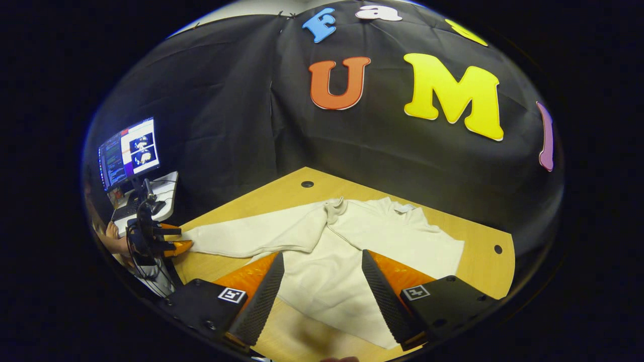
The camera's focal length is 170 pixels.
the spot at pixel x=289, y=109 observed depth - 78 centimetres
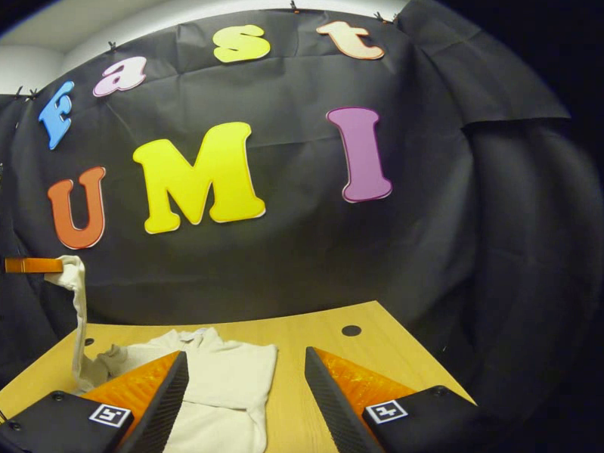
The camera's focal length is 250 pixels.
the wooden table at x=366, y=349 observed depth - 51 centimetres
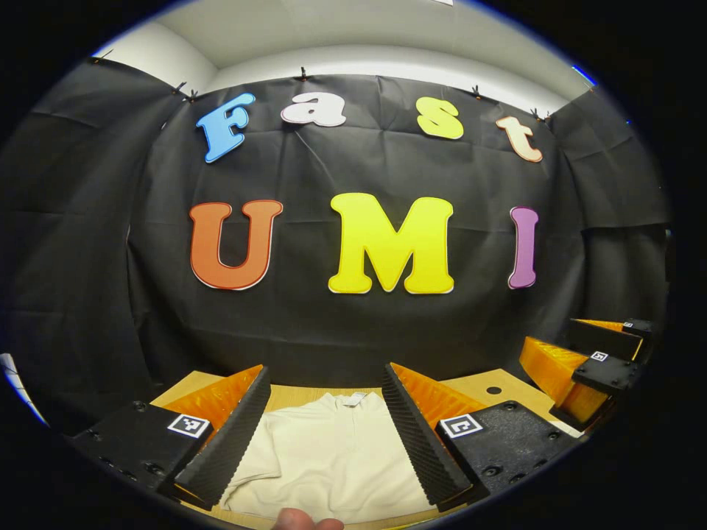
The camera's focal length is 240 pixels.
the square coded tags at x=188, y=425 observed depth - 5 centimetres
